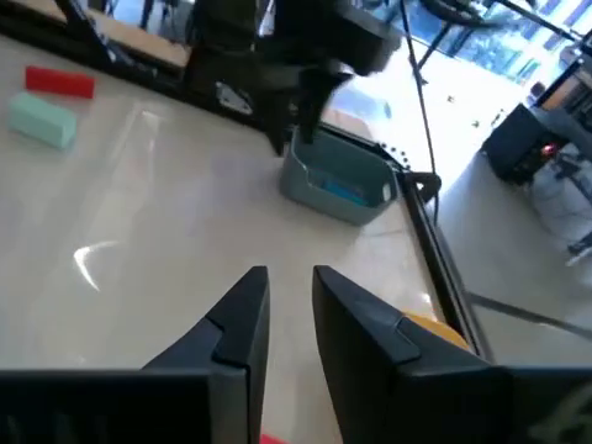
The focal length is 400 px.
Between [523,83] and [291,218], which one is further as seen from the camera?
[523,83]

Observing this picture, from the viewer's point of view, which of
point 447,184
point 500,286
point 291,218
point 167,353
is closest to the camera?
point 167,353

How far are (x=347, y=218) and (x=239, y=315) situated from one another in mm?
465

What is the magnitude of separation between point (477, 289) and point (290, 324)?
6.430 feet

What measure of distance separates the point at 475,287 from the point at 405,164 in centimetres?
163.1

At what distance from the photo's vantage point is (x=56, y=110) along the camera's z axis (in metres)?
0.40

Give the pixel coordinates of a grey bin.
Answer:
(338, 185)

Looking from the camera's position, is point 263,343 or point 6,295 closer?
point 263,343

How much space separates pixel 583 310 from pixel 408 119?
177.3 centimetres

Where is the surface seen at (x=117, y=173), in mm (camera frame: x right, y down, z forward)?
(-195, -53, 422)

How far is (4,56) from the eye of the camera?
47.0cm

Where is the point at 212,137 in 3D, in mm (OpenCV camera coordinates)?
(-116, -117, 545)

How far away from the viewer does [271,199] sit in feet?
1.67

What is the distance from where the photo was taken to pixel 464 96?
13.358ft

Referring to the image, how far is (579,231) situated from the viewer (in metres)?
3.06

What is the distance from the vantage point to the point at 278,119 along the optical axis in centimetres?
34.6

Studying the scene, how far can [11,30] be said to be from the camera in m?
0.49

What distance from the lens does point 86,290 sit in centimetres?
31.9
